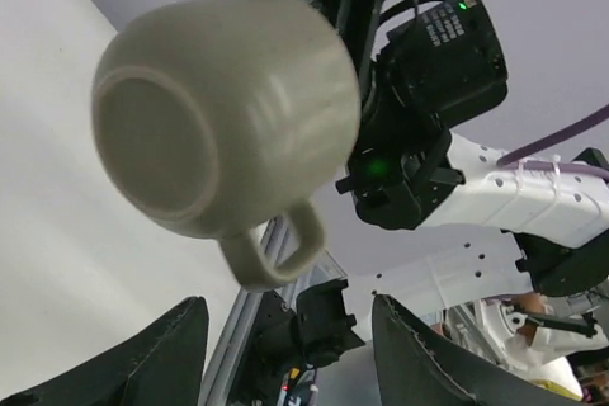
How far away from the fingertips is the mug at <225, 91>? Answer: 67 mm.
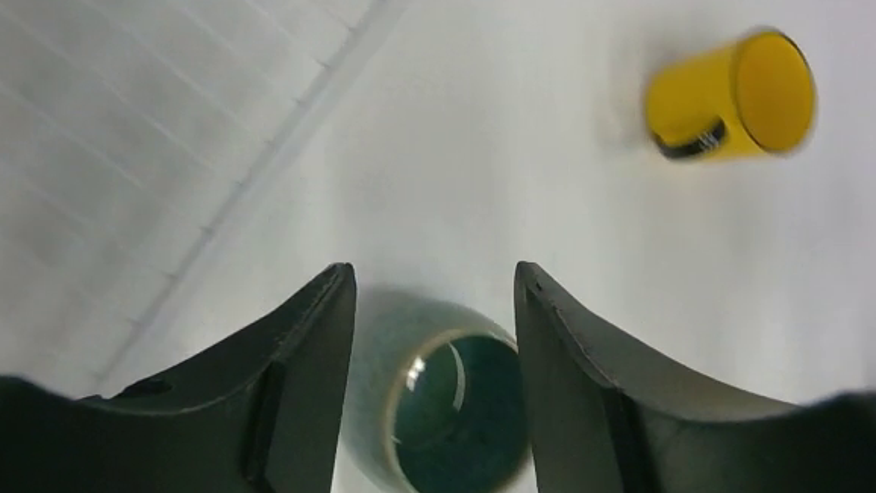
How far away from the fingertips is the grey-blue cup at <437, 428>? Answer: 245 mm.
